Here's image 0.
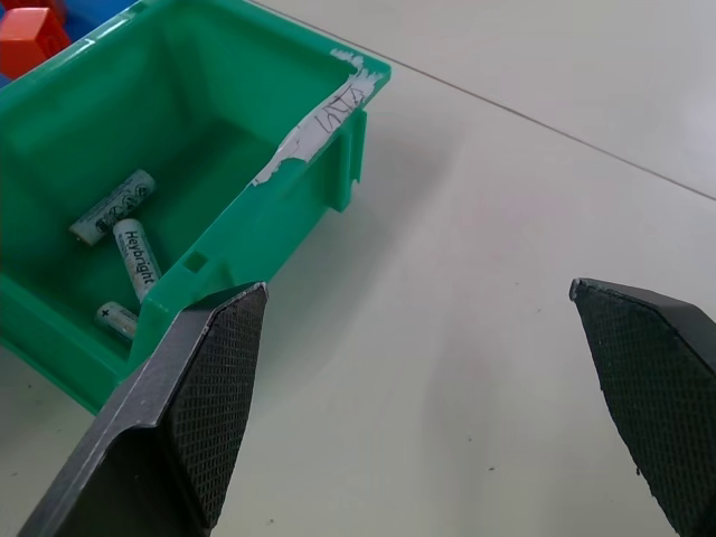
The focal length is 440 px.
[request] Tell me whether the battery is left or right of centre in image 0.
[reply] left
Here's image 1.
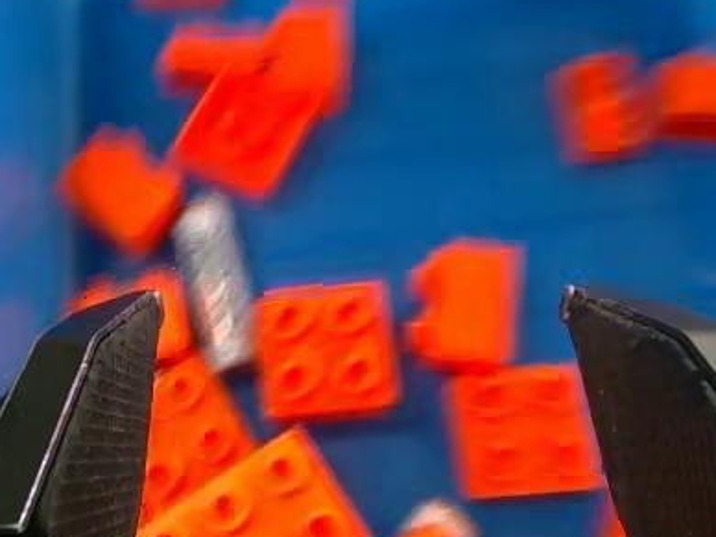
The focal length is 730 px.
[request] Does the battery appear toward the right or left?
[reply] left
